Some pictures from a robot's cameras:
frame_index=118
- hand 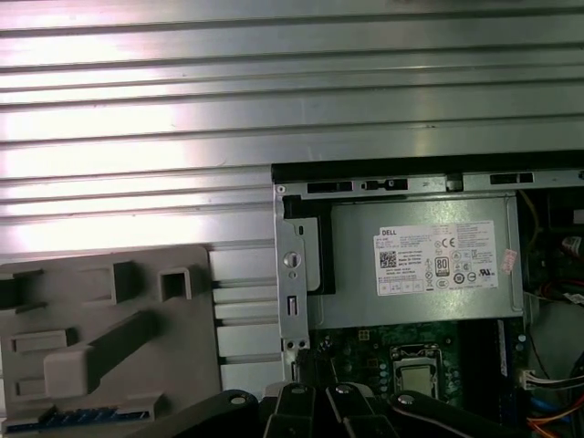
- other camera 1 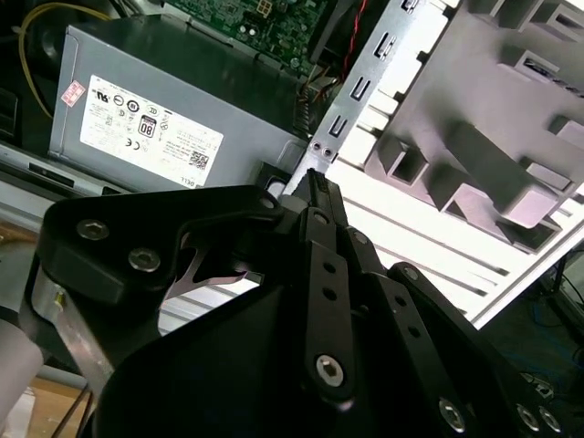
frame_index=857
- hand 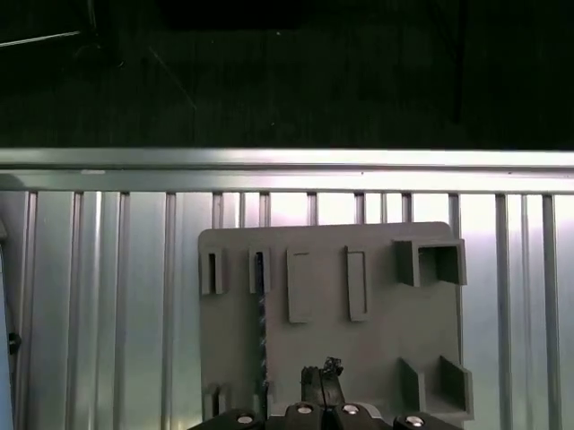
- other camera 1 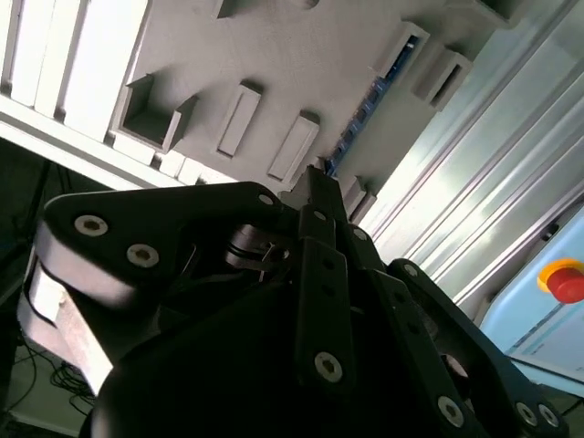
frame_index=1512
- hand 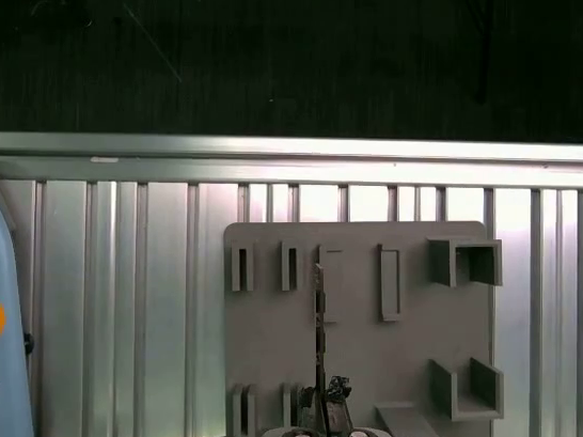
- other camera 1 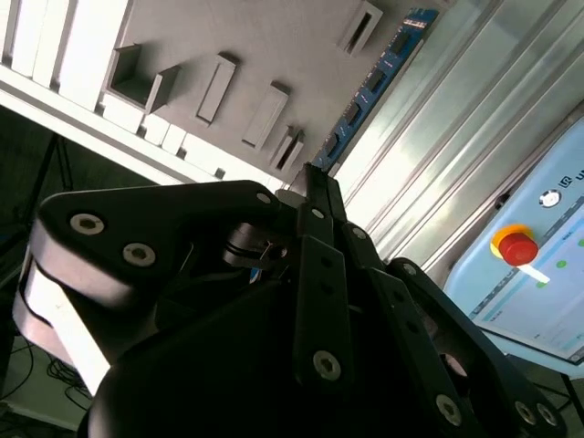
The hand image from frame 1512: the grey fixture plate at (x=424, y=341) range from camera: 32.9cm
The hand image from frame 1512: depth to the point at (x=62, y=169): 33.0cm
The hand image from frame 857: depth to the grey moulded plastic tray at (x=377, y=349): 28.6cm
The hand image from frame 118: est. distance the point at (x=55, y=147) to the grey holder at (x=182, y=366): 26.7cm
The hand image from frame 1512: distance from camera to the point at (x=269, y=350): 32.5cm
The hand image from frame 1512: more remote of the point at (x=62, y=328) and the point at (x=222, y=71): the point at (x=222, y=71)
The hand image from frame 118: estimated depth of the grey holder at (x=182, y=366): 36.9cm
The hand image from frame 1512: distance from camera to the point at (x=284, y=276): 30.3cm
